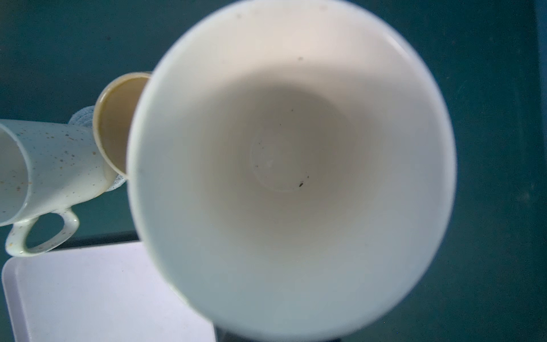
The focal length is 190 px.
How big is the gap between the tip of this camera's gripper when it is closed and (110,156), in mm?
158

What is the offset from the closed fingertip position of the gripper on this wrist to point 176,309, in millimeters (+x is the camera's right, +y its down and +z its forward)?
(-136, 146, 172)

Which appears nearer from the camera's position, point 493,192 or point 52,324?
point 493,192

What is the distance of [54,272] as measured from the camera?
0.279 meters

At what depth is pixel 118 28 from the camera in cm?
24.9

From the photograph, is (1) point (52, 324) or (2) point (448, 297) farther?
(1) point (52, 324)

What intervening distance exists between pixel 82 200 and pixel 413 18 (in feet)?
1.393

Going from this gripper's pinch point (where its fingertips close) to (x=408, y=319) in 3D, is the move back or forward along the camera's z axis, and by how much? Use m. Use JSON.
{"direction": "forward", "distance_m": 0.146}

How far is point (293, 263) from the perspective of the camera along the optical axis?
6.6 cm

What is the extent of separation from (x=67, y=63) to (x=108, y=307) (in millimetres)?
324

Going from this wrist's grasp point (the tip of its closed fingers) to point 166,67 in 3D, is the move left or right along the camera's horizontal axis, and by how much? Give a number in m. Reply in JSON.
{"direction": "left", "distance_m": 0.026}

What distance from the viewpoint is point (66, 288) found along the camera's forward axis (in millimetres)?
280

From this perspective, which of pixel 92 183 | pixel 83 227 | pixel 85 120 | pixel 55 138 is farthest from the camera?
pixel 83 227

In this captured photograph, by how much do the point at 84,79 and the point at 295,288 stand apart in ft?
1.172

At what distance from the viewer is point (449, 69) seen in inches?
8.56

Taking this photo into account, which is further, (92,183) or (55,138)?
(92,183)

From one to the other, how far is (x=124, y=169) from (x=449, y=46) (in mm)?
351

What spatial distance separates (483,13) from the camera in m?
0.211

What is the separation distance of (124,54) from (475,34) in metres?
0.422

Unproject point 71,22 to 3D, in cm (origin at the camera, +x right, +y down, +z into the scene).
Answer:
(-27.0, -16.9, 25.4)

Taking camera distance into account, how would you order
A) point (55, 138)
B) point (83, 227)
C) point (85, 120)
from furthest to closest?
point (83, 227)
point (85, 120)
point (55, 138)

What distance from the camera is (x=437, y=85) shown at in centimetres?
22.0

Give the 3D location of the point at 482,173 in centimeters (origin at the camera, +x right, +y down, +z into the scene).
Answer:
(24.0, 1.7, 22.2)

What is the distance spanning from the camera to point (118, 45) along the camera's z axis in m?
0.250

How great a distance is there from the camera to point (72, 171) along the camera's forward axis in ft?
0.621

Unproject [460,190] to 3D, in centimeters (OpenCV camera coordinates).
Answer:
(21.8, 3.6, 22.5)

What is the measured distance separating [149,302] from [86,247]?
0.116 m
